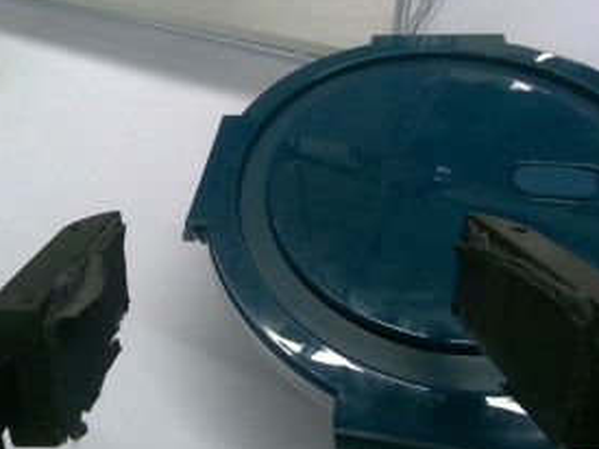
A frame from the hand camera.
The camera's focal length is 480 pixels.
(1) How far do you reckon point [286, 437] is from the blue lid at [443, 184], in cm? Digits only.
Solution: 10.4
(2) How far do you reckon point [552, 66] is from point [332, 5], in cm? Digits only.
Solution: 17.2
(3) How far do you reckon point [417, 188] is from point [390, 312], in cm? Digits only.
Solution: 5.0
(4) How far do you reckon point [168, 53] is from point [186, 116], in cm? Digits only.
Solution: 6.9
(5) quick q: the blue lid at [443, 184] farther from cam than point [186, 116]? (yes/no)
Solution: no
(6) Which one is less deep in the scene, point [417, 188] or point [390, 312]?
Solution: point [390, 312]
